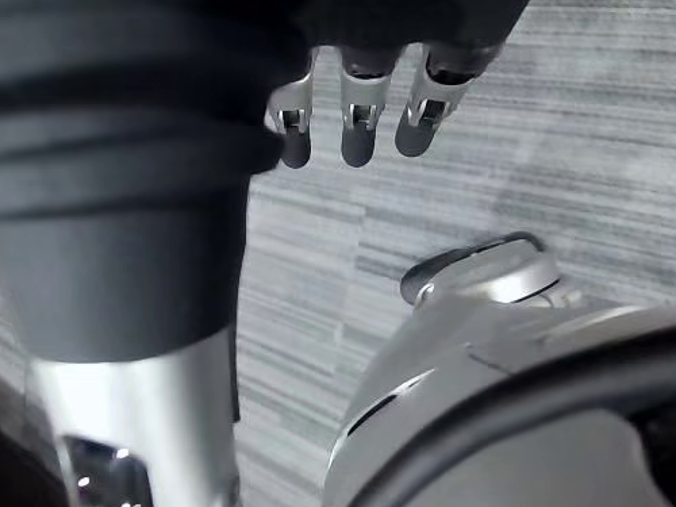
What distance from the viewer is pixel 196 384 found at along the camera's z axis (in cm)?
6.3

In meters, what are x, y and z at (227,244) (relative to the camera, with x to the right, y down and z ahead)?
(-0.018, -0.002, 0.064)

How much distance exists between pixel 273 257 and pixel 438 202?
0.901 ft

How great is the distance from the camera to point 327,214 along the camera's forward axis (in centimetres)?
62.3

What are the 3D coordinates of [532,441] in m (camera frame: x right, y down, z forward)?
(0.029, 0.028, 0.063)

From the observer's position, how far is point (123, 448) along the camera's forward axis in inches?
2.32

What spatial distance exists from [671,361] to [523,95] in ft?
1.771

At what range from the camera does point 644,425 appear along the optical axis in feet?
0.197

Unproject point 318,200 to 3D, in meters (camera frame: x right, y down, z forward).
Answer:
(-0.031, -0.081, 0.627)

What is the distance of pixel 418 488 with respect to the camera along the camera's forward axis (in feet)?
0.219

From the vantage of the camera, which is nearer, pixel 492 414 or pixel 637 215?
pixel 492 414

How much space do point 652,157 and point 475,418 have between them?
1.801 ft

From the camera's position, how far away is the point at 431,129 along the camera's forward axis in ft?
0.594

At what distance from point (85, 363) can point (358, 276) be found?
1.835ft

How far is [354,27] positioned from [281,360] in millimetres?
659

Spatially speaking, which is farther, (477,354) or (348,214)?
(348,214)

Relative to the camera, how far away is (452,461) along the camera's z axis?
0.216ft

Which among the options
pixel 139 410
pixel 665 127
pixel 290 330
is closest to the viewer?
pixel 139 410

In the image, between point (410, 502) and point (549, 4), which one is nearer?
point (410, 502)

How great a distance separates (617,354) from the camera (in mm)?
62

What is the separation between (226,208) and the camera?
62 millimetres

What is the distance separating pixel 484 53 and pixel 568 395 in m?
0.082

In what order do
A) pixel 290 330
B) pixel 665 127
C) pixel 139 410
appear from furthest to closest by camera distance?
pixel 290 330 → pixel 665 127 → pixel 139 410
